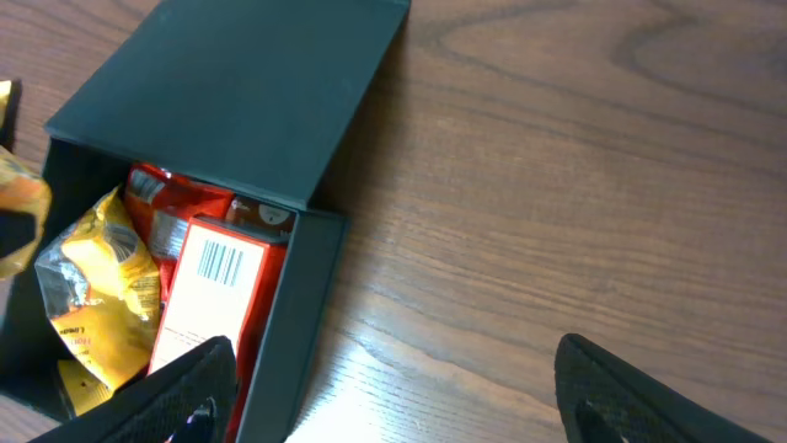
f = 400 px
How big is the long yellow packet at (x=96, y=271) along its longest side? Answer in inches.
4.2

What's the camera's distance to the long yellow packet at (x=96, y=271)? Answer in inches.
10.3

